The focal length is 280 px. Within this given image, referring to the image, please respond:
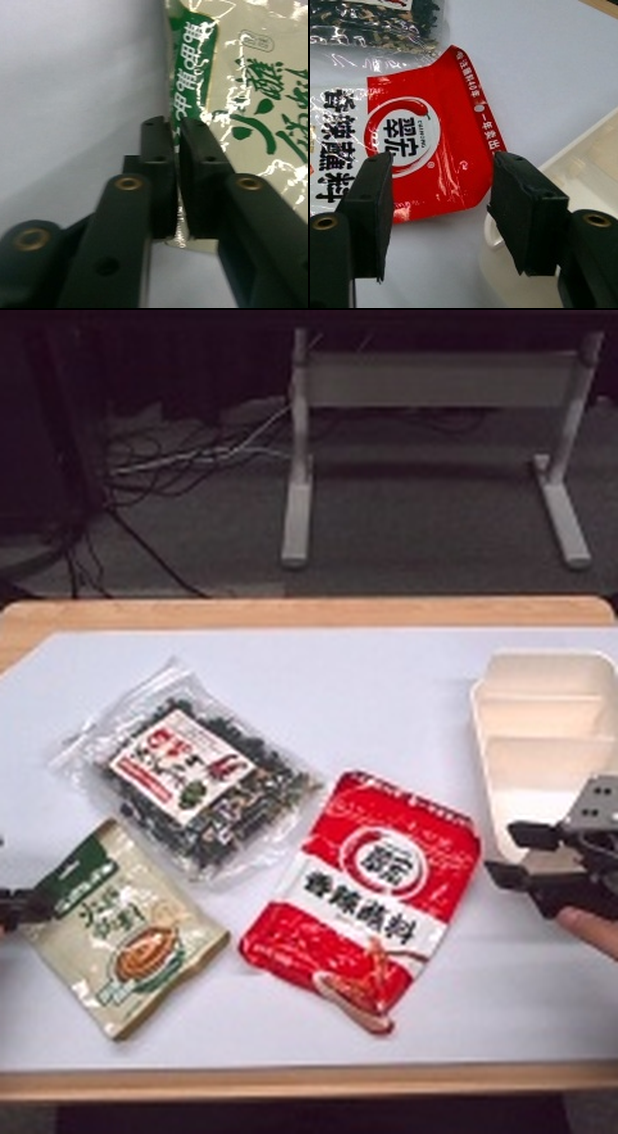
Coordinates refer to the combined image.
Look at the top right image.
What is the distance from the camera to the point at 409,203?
7.20 inches

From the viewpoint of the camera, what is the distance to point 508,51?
12.54 inches

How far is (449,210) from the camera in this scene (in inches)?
7.06

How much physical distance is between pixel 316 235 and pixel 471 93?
0.632 feet

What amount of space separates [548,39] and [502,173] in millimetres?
297

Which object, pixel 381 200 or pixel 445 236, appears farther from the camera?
pixel 445 236

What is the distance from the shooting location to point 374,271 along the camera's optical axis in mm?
73

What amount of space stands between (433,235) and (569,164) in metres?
0.11

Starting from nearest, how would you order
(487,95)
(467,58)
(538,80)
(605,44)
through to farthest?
(467,58) → (487,95) → (538,80) → (605,44)

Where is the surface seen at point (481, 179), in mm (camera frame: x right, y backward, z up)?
(10, -186, -16)

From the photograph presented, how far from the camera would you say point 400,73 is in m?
0.27

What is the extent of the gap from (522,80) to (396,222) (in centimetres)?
19.5

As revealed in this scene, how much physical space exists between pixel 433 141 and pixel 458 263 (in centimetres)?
8.9

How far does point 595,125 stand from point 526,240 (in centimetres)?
14.0

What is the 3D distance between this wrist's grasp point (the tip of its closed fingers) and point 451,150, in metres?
0.10

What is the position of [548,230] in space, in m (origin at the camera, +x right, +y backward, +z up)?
(0.022, -0.078, -0.020)

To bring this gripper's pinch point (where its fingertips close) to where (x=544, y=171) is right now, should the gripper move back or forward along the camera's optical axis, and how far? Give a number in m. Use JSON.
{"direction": "forward", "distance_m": 0.059}

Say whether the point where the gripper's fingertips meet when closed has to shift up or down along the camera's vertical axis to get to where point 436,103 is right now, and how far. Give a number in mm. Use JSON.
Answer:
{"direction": "up", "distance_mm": 50}

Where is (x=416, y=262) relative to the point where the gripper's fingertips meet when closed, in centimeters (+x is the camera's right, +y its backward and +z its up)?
(-2.2, -6.7, -6.4)

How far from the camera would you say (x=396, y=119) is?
9.21 inches

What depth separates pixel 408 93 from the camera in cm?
25.2

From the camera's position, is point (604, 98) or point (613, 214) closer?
point (613, 214)

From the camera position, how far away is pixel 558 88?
0.30 metres

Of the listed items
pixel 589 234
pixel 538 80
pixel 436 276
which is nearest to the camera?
pixel 589 234

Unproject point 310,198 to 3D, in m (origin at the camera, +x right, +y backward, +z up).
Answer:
(-0.107, -0.181, -0.031)

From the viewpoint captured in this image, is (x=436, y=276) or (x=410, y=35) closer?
(x=436, y=276)

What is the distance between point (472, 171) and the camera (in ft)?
0.63
